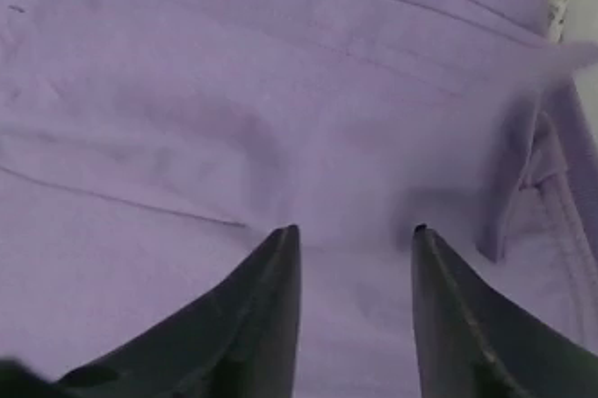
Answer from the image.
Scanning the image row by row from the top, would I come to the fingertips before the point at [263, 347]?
Yes.
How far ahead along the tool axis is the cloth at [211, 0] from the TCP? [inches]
3.7
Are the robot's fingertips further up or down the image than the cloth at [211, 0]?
Down.
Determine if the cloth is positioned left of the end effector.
Yes.
